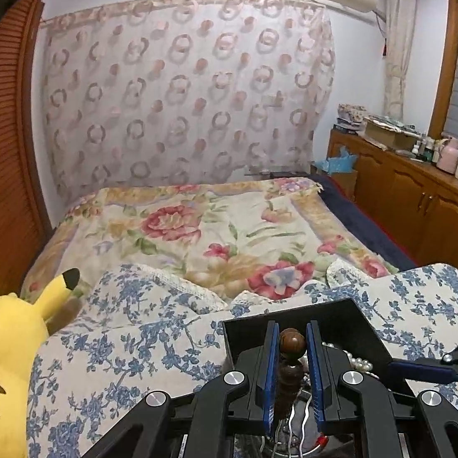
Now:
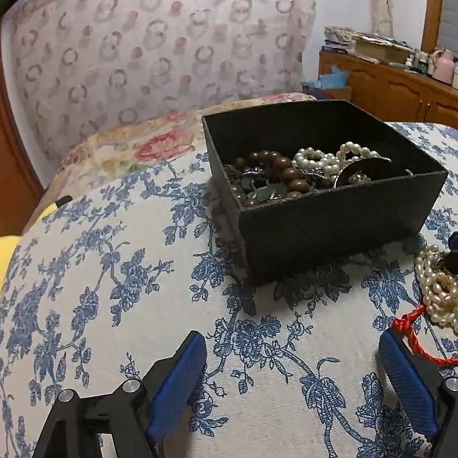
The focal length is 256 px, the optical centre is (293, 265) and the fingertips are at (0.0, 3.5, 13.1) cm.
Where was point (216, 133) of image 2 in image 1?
[231, 332]
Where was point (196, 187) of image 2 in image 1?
[213, 369]
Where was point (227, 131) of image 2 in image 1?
[242, 329]
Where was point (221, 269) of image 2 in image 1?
[240, 457]
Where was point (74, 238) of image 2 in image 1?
[103, 386]
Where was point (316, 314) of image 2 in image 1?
out of view
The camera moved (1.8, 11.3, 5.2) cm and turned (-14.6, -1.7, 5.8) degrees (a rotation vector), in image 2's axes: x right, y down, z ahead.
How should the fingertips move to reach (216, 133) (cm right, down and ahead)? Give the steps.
Same point in image 1: (231, 332)
Lens distortion: too large to triangulate
Estimated depth ≈ 17.3 cm
Right of the camera ≈ -6.0 cm
Down from the camera ≈ -10.2 cm
From the fingertips = (right, down, depth) - fingertips = (-6.0, -10.2, 17.3) - (0.0, 3.5, 13.1) = (-6.0, -13.7, 4.2) cm
Between the fingers? no
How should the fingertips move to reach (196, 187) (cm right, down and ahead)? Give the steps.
Same point in image 1: (213, 369)
Lens distortion: too large to triangulate
Estimated depth ≈ 19.8 cm
Right of the camera ≈ -8.2 cm
Down from the camera ≈ -6.6 cm
From the fingertips = (right, down, depth) - fingertips = (-8.2, -6.6, 19.8) - (0.0, 3.5, 13.1) = (-8.2, -10.1, 6.7) cm
Between the fingers? no
